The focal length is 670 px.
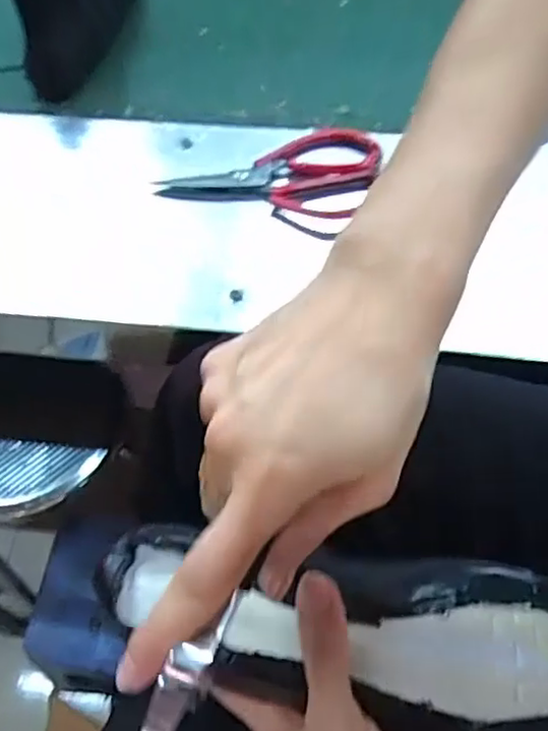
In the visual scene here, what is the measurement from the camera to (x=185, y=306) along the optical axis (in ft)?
2.108

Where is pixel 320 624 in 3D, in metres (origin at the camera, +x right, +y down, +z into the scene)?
(0.019, 0.108, 0.270)

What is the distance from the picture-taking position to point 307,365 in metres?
0.229

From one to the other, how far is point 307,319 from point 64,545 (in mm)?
934

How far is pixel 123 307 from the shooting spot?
65.4 centimetres

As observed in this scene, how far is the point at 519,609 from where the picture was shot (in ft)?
0.974

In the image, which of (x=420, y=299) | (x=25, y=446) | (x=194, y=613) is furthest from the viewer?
(x=25, y=446)

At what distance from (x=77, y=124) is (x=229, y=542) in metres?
0.561

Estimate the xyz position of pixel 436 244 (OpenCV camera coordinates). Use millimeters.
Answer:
(54, -40, 236)

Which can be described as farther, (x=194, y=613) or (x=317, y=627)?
(x=317, y=627)

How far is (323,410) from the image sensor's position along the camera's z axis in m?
0.220

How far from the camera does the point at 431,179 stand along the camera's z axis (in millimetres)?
246

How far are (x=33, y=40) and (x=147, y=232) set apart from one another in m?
0.246

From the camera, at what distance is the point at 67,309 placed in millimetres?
682

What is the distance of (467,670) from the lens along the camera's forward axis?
0.278 m

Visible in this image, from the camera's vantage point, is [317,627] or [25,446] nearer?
[317,627]

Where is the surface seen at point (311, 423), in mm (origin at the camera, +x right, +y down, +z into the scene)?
(12, 20, 220)

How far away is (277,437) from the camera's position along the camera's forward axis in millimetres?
219

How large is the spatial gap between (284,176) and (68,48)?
0.967 ft

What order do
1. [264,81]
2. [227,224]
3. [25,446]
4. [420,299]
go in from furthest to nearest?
[264,81] > [25,446] > [227,224] > [420,299]

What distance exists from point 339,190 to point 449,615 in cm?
40.5

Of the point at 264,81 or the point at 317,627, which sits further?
the point at 264,81

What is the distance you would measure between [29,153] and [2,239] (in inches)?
3.54
